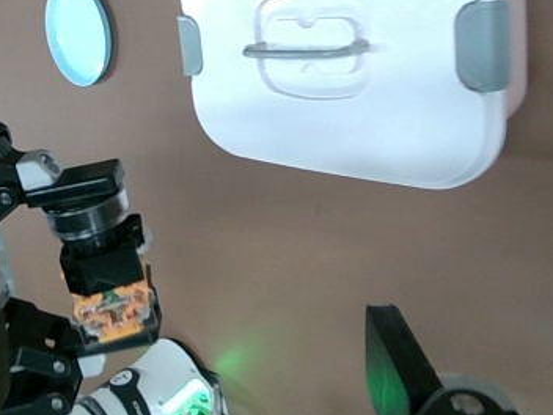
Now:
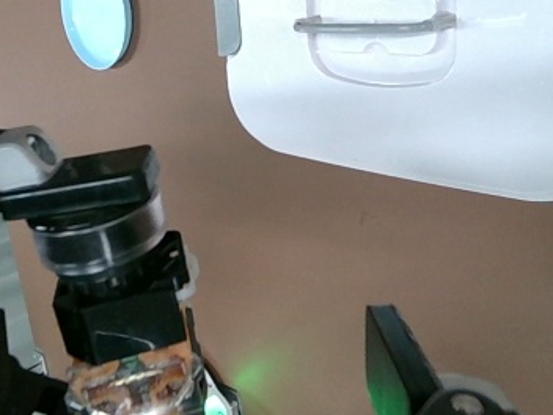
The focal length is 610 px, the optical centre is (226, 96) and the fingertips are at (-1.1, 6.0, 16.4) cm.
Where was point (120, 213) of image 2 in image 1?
[99, 200]
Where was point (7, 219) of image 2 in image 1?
[30, 207]
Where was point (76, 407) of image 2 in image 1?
[76, 325]
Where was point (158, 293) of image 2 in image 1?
[125, 250]
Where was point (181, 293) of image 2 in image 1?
[139, 249]
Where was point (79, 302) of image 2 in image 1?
[76, 257]
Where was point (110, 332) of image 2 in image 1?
[96, 275]
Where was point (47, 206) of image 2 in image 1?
[55, 198]
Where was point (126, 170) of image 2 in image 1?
[103, 174]
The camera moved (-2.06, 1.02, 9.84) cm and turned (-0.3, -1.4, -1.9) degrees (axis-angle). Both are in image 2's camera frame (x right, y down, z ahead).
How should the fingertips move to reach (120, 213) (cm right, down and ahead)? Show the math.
Match in image 1: (99, 200)
Lens distortion: small
Corrected for the turn = (99, 200) rotated by (0.3, 1.4, 1.9) degrees = (111, 192)
Parallax in y = 192 - 213 = -21 px
Pixels from centre = 192 - 96 = 96 px
Depth = (focal length · move down - pixels from centre · move ahead) / parallax = (610 · 1.02 - 96 · 9.84) / (-21) = (622.2 - 944.64) / (-21) = -322.44 / (-21) = 15.4 cm
Right of the camera = (x - centre x) · depth / focal length = (120 - 226) · 15.4 / 610 = -2.7 cm
Down from the camera = (y - centre y) · depth / focal length = (213 - 96) · 15.4 / 610 = 3.0 cm
Offset = (right, down, depth) - fingertips = (-2.7, 3.0, 15.4) - (-1.1, 6.0, 16.4) = (-1.6, -3.0, -1.0) cm
Between the fingers? no
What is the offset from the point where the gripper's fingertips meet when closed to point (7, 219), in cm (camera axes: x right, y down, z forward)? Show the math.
Match in image 1: (30, 207)
Lens distortion: small
Corrected for the turn = (30, 207) rotated by (0.3, 1.4, 1.9) degrees = (43, 197)
Parallax in x = 43 - 7 = 36 px
Pixels from centre = 43 - 226 = -183 px
Depth = (focal length · move right - pixels from centre · move ahead) / parallax = (610 · (-2.06) - (-183) · 9.84) / 36 = (-1256.6 - (-1800.72)) / 36 = 544.12 / 36 = 15.1 cm
Right of the camera = (x - centre x) · depth / focal length = (7 - 226) · 15.1 / 610 = -5.4 cm
Down from the camera = (y - centre y) · depth / focal length = (219 - 96) · 15.1 / 610 = 3.0 cm
Offset = (right, down, depth) - fingertips = (-5.4, 3.0, 15.1) - (-1.1, 6.0, 16.4) = (-4.3, -3.0, -1.3) cm
Between the fingers? no
